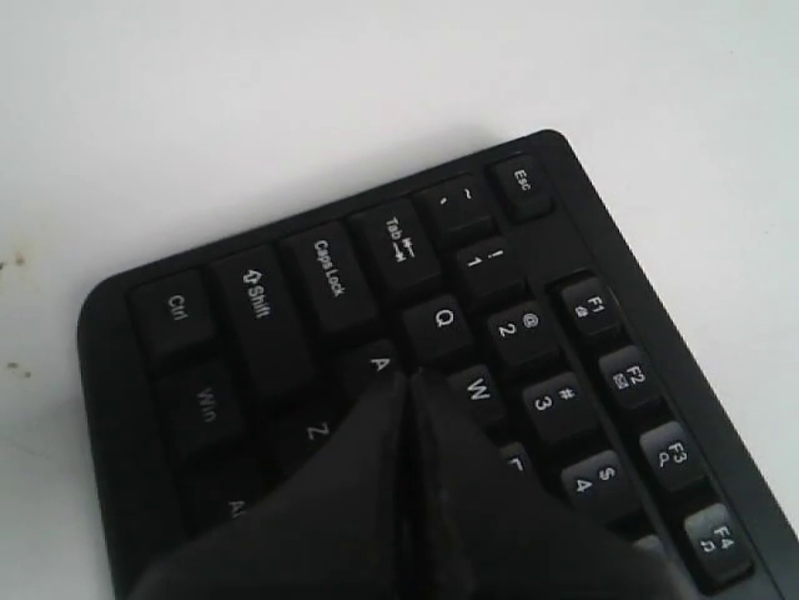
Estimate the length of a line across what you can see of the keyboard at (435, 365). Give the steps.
Actual span: about 14.9 cm
Opposite edges: (81, 365), (697, 365)
Span in pixels = 697 - 81 = 616 px
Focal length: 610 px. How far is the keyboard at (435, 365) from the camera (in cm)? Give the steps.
Distance = focal length * actual span / span in pixels = 610 * 14.9 / 616 = 14.8 cm
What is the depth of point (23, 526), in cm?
14.7
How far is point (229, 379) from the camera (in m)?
0.144
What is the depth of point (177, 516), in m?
0.136
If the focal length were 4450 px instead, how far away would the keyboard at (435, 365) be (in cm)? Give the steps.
Distance = focal length * actual span / span in pixels = 4450 * 14.9 / 616 = 107.6 cm
